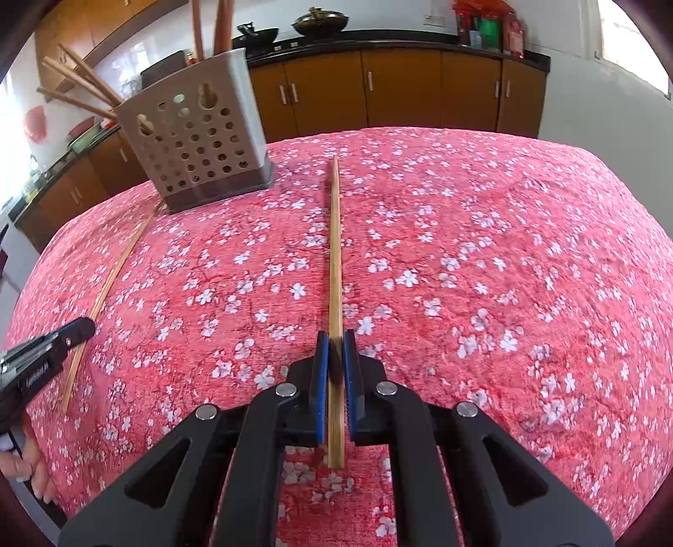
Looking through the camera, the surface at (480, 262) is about 15.1 cm away.
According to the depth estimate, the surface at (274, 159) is 28.8 cm from the camera.
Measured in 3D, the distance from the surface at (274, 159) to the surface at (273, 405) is 28.8 cm.
